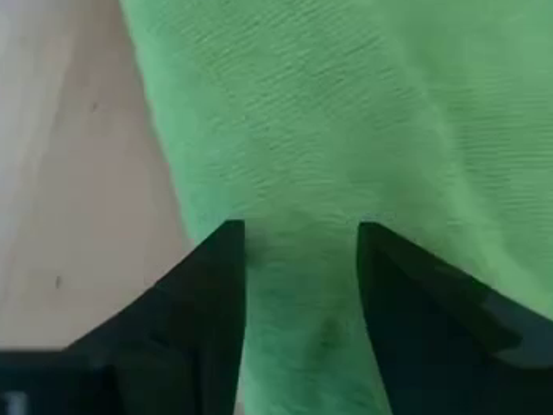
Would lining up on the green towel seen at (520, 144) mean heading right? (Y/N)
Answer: Y
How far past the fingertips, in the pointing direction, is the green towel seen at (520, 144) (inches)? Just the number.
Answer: 1.1
